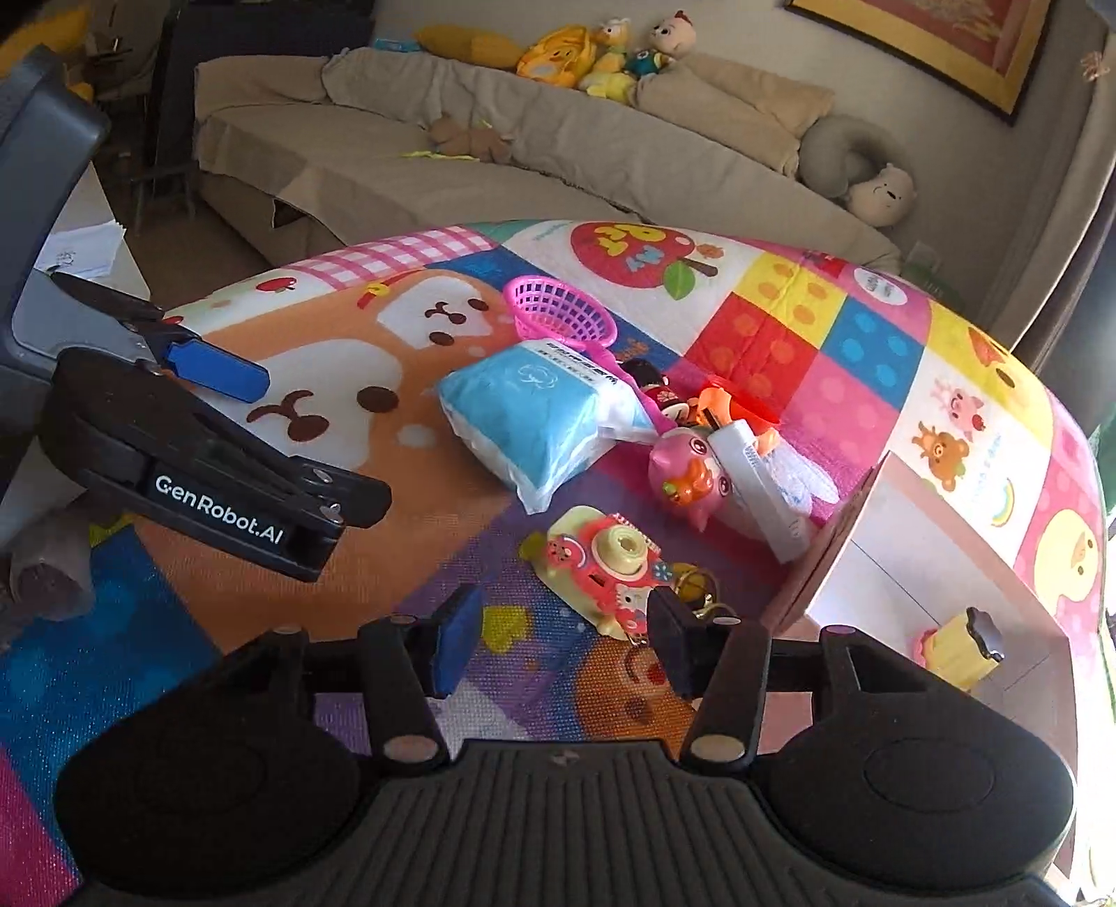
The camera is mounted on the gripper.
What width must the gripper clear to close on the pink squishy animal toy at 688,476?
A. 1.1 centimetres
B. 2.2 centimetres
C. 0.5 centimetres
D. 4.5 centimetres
D

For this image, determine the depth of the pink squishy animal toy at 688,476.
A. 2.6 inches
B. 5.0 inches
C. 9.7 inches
C

